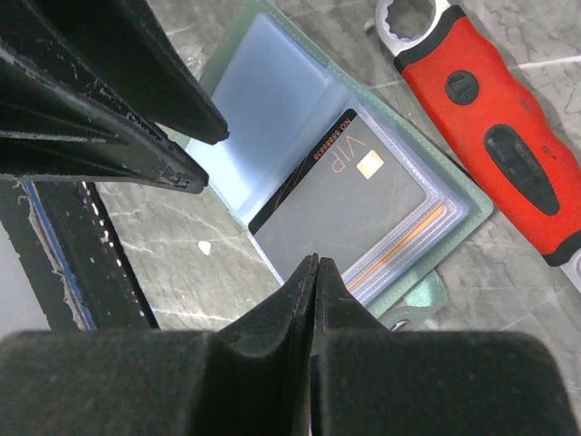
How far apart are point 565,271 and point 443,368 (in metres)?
0.151

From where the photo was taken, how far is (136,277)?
0.295 metres

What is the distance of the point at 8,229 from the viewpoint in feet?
1.186

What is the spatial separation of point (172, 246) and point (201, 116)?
0.120m

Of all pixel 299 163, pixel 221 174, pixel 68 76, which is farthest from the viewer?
pixel 221 174

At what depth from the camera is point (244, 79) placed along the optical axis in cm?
20.4

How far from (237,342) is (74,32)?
14.4 cm

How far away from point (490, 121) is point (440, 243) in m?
0.059

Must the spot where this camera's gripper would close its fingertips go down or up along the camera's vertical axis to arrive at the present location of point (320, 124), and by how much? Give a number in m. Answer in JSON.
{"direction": "up", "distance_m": 0.061}

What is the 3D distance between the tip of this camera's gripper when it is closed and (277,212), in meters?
0.060

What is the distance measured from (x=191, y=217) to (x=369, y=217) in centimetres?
12.9

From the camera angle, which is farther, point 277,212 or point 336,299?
point 277,212

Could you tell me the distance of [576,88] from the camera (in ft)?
0.466

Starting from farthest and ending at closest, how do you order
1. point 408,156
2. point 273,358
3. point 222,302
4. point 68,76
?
point 222,302 > point 408,156 > point 68,76 > point 273,358

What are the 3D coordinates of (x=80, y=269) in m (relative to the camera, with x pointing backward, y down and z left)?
(-0.326, 0.040, 0.163)

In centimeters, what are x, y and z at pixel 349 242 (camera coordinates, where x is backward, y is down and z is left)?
(-18.0, 1.1, -2.8)

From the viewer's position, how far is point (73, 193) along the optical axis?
313mm

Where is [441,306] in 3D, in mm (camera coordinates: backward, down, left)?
(-185, 43, -73)

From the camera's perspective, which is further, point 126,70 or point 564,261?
point 126,70

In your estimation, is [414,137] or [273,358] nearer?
[273,358]

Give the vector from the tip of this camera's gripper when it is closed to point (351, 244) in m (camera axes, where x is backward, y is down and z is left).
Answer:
(-0.030, -0.006, -0.018)

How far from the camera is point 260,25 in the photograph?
194mm

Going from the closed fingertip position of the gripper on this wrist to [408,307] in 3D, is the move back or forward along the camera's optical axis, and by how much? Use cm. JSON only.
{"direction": "forward", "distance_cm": 4.1}

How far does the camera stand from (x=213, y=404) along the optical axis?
0.036 metres

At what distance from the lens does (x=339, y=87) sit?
6.96 inches

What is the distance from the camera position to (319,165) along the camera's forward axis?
186mm

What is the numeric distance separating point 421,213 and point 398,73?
0.220ft
